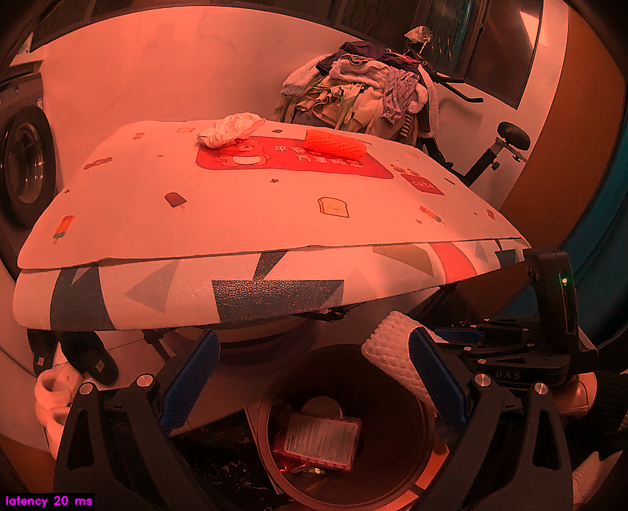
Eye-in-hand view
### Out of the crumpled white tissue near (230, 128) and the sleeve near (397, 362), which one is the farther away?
the crumpled white tissue

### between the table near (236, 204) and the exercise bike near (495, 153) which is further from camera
the exercise bike

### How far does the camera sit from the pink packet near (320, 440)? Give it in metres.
approximately 0.351 m

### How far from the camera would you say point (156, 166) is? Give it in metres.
approximately 0.302 m

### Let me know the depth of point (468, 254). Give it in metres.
approximately 0.325 m

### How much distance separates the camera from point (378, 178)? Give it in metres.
approximately 0.430 m

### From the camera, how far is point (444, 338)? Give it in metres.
approximately 0.221 m

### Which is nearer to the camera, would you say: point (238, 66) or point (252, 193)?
point (252, 193)

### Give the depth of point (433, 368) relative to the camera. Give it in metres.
approximately 0.084 m

